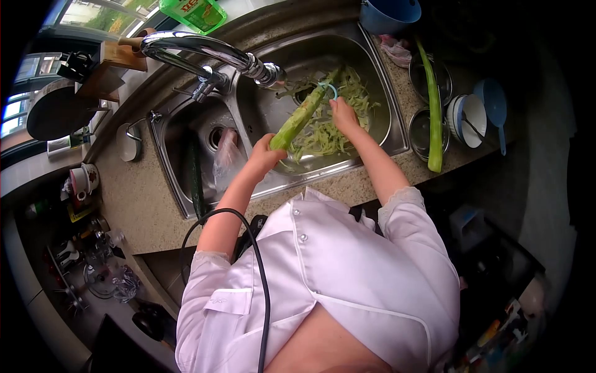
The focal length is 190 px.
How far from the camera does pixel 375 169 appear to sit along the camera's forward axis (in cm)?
38.7

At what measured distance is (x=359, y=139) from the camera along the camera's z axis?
1.400 ft

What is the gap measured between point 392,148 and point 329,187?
25.8 centimetres

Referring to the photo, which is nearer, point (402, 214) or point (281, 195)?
point (402, 214)

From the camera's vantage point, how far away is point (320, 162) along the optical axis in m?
0.70

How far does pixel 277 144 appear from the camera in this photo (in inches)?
17.07

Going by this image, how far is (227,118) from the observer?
67.2cm

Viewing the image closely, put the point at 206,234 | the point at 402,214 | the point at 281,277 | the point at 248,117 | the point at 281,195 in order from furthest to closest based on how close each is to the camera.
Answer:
the point at 248,117, the point at 281,195, the point at 206,234, the point at 402,214, the point at 281,277

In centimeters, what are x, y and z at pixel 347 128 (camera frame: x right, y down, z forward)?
(13.7, -13.4, 44.6)

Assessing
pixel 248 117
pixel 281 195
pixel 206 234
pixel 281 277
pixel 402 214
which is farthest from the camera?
pixel 248 117

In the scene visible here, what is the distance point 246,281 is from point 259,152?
262 mm

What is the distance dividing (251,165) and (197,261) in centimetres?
22.2

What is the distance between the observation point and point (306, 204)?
0.37 meters

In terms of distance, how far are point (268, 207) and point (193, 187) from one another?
280 millimetres

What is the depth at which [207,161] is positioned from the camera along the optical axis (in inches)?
28.41

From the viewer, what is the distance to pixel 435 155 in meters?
0.38

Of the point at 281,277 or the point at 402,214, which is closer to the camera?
the point at 281,277

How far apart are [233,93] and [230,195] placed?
0.32 meters

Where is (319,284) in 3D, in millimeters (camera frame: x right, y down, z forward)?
(31, 115, 194)

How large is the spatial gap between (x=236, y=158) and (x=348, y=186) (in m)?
0.38

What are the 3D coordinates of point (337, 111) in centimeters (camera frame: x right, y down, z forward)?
(12.2, -18.7, 46.9)

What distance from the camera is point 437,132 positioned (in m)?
0.36
